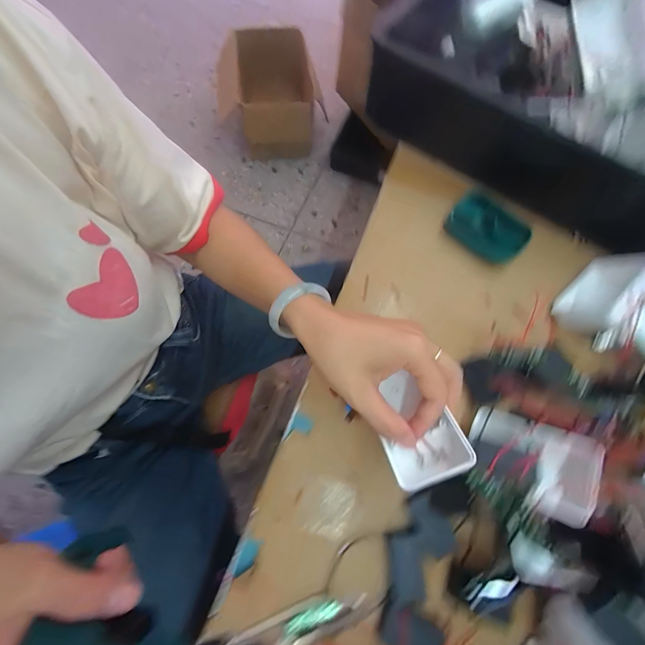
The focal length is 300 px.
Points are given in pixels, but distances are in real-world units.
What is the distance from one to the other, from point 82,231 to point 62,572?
20.9cm

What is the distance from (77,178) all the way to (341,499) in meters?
0.329

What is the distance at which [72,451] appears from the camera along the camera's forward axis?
0.333 metres

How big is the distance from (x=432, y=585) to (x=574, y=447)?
0.164 metres

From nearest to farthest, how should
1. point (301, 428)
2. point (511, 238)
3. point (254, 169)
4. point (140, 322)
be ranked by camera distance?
point (140, 322) < point (301, 428) < point (511, 238) < point (254, 169)

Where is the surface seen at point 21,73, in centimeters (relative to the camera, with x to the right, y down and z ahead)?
(-15.8, -13.1, 15.6)

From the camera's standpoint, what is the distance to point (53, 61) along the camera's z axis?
0.167 m

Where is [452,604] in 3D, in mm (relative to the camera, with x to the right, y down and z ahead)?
(108, 233, 246)

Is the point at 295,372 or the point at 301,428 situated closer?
the point at 301,428

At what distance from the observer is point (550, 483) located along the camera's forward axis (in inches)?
9.47

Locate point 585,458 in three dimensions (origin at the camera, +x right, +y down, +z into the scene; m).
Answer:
(0.209, 0.107, 0.235)

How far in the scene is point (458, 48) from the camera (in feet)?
1.380

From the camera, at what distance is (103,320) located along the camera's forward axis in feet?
0.743

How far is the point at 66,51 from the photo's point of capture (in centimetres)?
17.7

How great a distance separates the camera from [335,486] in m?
0.283

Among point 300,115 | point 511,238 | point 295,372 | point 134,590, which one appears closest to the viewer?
point 134,590

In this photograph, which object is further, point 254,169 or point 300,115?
point 254,169

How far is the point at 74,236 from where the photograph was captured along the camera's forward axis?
0.192 m

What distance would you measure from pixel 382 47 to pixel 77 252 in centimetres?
36.5

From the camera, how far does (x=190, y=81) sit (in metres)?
1.634

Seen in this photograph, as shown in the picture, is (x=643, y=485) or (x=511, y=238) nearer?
(x=643, y=485)

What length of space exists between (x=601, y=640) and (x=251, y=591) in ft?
0.821

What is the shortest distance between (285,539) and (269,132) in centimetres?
144.9
